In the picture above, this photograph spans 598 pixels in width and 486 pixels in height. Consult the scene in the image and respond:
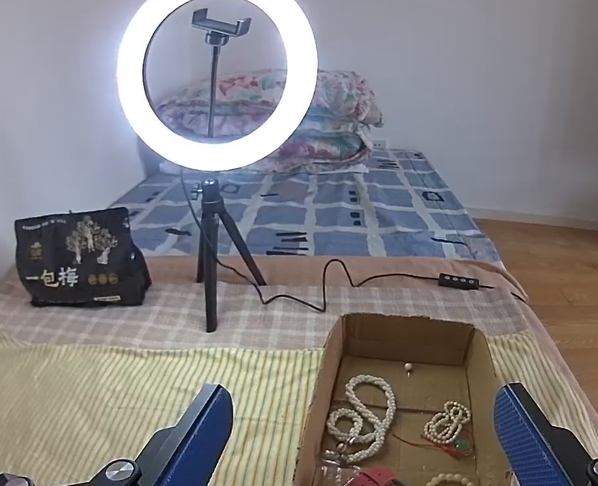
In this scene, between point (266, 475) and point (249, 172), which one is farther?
point (249, 172)

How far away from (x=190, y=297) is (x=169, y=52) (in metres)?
1.151

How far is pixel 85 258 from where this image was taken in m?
0.568

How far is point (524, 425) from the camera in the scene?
0.080m

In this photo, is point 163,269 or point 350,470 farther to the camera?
point 163,269

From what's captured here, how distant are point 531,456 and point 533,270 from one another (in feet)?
4.860

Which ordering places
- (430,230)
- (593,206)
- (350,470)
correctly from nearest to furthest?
(350,470) < (430,230) < (593,206)

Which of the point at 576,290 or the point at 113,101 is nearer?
the point at 113,101

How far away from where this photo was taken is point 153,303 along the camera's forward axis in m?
0.593

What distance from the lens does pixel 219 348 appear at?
48.4 cm

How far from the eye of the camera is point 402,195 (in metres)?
1.093

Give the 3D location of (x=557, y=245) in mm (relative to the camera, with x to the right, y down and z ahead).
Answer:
(1127, -11, 1504)

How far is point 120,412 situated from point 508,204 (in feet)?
5.981

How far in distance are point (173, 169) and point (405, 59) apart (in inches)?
39.88

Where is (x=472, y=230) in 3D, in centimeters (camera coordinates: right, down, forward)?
(40.1, -3.3, 87.4)

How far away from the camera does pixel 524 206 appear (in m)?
1.710

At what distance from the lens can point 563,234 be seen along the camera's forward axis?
1.625m

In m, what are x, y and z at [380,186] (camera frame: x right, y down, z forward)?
(0.237, -0.169, 1.167)

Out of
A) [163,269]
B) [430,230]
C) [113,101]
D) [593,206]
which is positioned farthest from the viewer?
[593,206]

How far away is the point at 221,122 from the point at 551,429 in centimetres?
124.5

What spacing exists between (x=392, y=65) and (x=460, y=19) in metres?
0.359

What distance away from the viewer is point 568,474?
0.193 ft

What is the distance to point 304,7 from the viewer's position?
1.458 m
